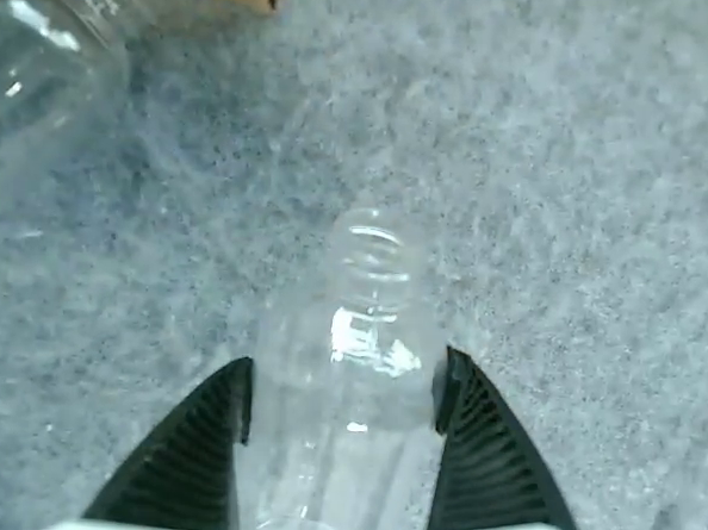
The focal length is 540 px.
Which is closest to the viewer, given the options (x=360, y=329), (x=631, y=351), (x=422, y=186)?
(x=360, y=329)

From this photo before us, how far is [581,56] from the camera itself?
7.26 inches

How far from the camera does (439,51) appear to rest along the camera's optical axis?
6.88 inches

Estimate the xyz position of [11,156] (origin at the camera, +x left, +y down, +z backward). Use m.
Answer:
(0.097, -0.031, -0.154)

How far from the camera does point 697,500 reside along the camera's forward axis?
209 millimetres

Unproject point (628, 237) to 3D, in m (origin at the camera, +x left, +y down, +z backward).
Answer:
(-0.099, -0.010, -0.194)

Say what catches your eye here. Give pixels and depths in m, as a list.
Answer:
- open-necked bottle [371,261]: 0.162 m

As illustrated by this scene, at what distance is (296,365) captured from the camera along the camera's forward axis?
0.152 m

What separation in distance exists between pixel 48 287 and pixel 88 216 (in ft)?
0.079

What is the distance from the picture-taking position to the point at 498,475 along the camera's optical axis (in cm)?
9.0

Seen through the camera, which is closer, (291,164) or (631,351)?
(291,164)

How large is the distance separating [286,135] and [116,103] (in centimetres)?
4.9

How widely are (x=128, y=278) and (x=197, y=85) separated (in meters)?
0.061

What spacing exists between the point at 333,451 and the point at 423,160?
0.314 ft

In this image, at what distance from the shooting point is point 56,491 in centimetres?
16.4

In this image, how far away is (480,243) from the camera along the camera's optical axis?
183 millimetres

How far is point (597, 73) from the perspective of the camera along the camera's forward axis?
186 millimetres

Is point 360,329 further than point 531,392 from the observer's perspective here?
No
